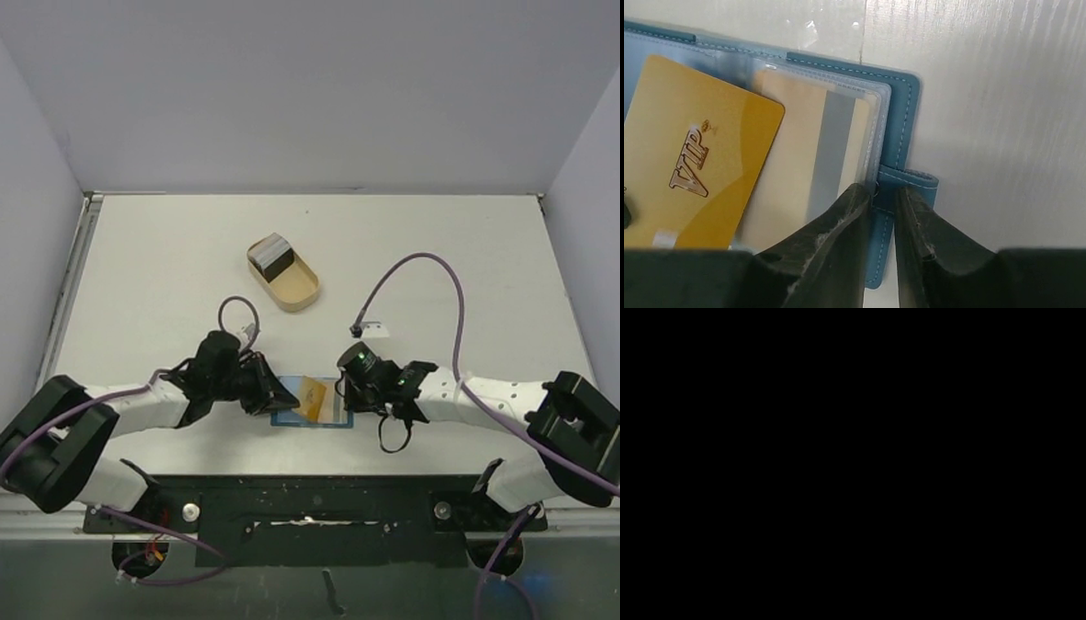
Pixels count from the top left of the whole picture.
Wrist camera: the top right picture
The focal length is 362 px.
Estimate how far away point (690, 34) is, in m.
0.161
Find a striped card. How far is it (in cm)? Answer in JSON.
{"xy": [821, 172], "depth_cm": 15.5}
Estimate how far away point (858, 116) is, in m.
0.145
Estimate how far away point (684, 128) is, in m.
0.150
